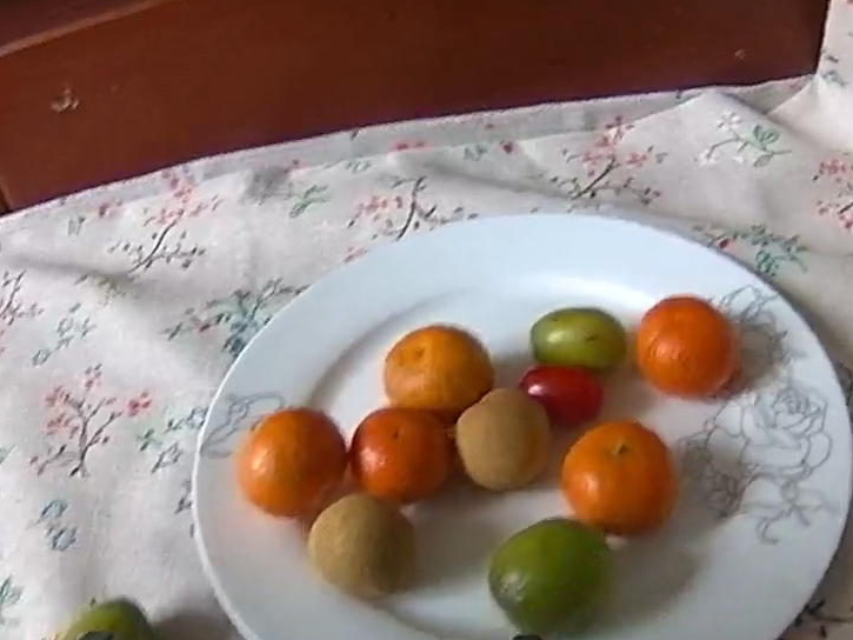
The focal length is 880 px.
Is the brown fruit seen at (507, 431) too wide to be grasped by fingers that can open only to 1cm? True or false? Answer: true
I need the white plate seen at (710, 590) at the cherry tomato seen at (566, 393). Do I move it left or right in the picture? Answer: left
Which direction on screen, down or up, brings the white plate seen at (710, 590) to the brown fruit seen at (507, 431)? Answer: up
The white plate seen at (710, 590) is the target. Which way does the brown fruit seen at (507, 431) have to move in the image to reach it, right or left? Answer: right
